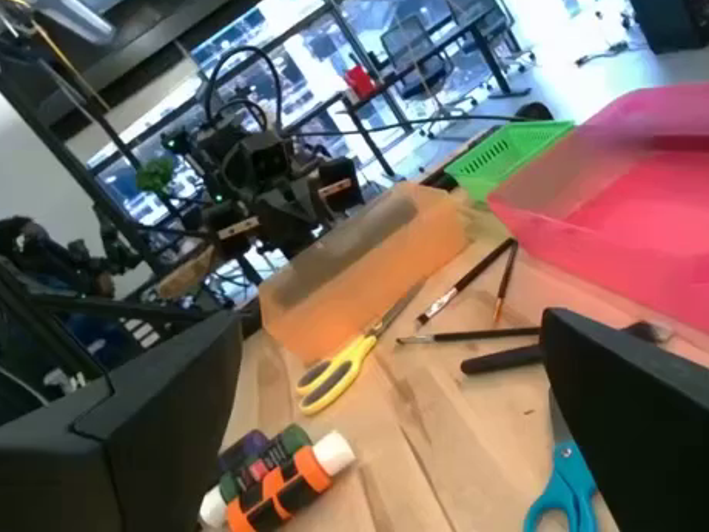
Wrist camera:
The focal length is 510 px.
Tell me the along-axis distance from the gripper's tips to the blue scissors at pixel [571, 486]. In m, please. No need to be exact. 0.10 metres
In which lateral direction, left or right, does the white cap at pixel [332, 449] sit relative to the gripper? left
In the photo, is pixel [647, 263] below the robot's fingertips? no
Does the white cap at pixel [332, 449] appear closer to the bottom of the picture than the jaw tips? yes
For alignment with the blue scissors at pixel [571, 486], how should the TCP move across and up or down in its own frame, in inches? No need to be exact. 4 inches right; 6 inches down
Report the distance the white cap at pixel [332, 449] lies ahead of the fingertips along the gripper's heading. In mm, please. 200 millimetres
